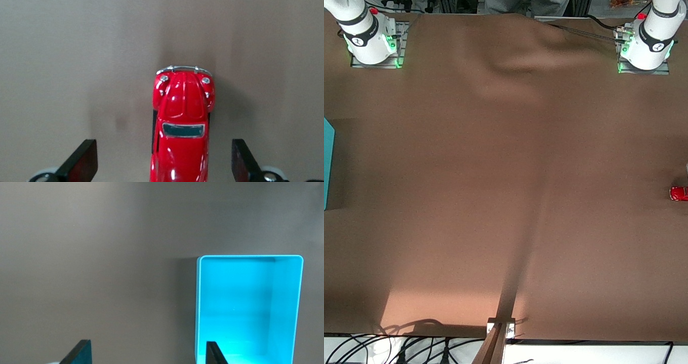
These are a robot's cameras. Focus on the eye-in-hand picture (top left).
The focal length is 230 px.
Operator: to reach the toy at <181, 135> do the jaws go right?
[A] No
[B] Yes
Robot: [B]
